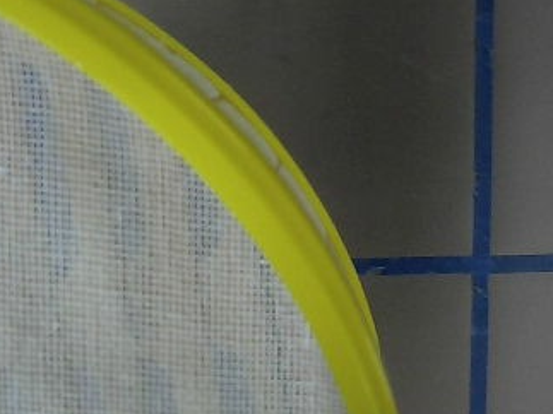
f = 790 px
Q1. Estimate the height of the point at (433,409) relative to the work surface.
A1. around 0.0 cm

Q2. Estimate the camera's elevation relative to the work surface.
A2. around 42.3 cm

